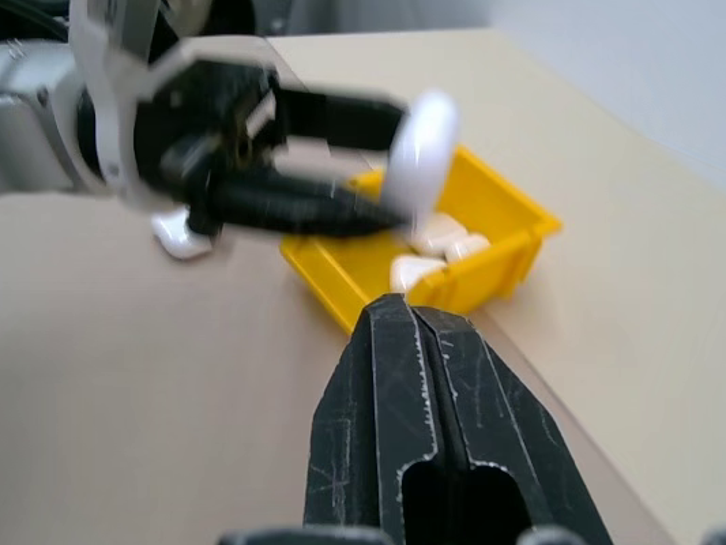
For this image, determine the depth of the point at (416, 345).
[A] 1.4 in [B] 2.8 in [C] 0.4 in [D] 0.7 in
[B]
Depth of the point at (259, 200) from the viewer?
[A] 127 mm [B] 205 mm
[B]
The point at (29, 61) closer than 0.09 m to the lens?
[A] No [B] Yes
[A]
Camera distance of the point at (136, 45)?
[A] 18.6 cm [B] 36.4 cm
[A]
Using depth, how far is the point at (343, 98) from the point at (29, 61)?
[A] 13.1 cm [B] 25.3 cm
[A]
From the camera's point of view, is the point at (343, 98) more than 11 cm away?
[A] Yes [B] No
[A]
